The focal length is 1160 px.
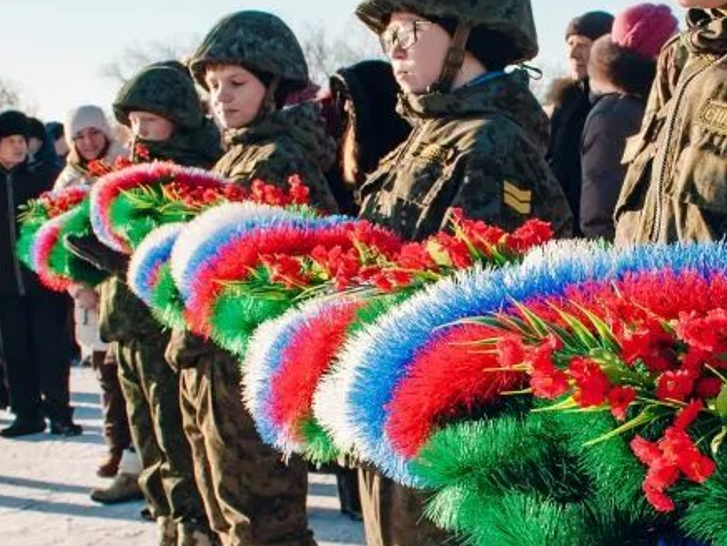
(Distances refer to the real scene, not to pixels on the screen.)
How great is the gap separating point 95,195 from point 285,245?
199 centimetres

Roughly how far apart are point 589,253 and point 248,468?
8.11 ft

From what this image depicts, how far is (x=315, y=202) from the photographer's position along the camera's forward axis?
431cm

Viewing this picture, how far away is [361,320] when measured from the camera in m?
2.01

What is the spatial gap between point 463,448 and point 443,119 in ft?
6.41

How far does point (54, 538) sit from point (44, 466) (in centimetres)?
182

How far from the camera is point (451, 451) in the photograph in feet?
4.79

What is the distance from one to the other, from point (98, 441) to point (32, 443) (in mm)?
508

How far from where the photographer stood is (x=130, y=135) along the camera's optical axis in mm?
6153

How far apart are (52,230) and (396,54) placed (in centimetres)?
265

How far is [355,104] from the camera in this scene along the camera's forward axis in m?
4.88

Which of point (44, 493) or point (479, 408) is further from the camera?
point (44, 493)

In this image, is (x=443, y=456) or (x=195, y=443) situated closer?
(x=443, y=456)

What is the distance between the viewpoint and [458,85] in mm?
3370

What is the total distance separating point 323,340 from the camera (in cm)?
207

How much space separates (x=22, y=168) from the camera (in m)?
9.20

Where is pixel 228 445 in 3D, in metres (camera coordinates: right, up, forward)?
(-0.45, -0.58, 3.96)

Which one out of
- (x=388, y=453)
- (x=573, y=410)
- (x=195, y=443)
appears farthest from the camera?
(x=195, y=443)

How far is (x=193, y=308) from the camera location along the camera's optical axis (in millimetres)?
3105

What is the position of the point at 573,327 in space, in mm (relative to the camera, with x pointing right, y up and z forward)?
(263, -68, 1445)

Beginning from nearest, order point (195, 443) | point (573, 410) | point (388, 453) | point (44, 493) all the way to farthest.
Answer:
1. point (573, 410)
2. point (388, 453)
3. point (195, 443)
4. point (44, 493)

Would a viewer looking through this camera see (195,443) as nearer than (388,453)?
No

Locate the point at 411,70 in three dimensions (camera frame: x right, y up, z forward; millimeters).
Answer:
(140, 577, 3334)
